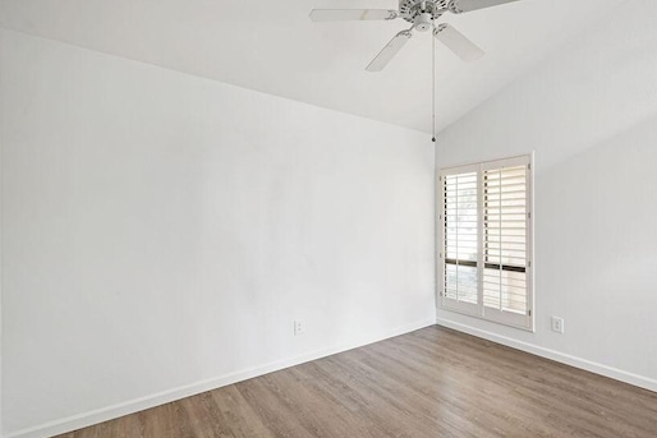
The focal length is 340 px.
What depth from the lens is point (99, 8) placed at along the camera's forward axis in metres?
2.16

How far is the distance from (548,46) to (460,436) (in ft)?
10.6

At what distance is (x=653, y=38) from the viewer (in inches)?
93.3

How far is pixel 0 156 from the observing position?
7.16 ft

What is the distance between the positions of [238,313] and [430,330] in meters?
2.36

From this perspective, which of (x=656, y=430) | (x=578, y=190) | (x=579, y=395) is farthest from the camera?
(x=578, y=190)

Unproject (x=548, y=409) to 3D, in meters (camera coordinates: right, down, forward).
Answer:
(1.57, 1.36, 2.25)

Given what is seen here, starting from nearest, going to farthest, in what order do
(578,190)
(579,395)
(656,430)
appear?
(656,430), (579,395), (578,190)

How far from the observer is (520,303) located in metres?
3.28

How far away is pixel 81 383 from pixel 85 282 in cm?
66

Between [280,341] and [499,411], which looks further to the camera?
[280,341]

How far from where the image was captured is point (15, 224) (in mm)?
2214

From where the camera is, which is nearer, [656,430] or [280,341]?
[656,430]

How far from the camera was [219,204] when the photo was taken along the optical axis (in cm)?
286

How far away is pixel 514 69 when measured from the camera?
10.3ft

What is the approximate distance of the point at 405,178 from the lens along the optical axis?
402 centimetres

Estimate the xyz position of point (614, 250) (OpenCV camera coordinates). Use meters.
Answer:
(2.43, 0.27, 2.64)

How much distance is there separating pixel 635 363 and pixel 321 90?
3.52m

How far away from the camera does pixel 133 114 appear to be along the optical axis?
2555 mm

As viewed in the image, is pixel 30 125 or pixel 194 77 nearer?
pixel 30 125

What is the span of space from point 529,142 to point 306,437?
3.21 metres

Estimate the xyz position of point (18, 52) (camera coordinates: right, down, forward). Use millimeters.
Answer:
(-1863, -1007, 2241)

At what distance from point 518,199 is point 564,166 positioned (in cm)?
51
